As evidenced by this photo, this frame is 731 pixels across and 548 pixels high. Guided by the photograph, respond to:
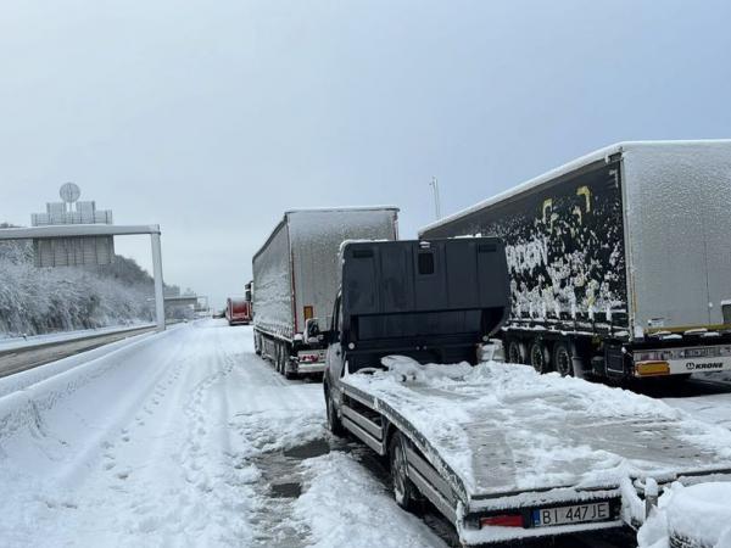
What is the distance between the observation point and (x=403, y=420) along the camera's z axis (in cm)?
560

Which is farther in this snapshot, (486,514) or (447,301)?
(447,301)

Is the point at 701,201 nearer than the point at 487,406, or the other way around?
the point at 487,406

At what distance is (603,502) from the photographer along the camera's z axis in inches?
161

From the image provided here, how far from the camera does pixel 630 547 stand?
4.84 m

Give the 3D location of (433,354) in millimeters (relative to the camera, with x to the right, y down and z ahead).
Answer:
(849, 1017, 8850)

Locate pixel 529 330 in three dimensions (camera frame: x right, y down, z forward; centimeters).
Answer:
(337, 116, 1449)

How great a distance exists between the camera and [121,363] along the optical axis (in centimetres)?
1735

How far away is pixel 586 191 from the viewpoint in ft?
38.5

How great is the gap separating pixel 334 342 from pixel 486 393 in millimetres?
2955

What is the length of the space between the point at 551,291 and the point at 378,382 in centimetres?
673

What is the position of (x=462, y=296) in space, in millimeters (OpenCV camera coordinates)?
(1213, 283, 8826)

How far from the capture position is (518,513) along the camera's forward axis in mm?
4022

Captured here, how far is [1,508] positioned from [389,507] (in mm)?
3070

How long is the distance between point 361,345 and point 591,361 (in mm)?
5301

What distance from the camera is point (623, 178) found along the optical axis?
10571 millimetres

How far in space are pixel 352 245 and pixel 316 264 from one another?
7.52 metres

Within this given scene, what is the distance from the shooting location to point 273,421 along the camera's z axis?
10.8 metres

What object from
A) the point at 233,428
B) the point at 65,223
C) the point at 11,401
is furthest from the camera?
the point at 65,223

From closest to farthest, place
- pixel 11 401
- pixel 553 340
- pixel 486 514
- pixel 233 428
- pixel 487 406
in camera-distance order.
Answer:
pixel 486 514 < pixel 487 406 < pixel 11 401 < pixel 233 428 < pixel 553 340

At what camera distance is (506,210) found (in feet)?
50.8

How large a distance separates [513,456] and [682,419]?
5.44ft

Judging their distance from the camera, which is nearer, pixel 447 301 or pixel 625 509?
pixel 625 509
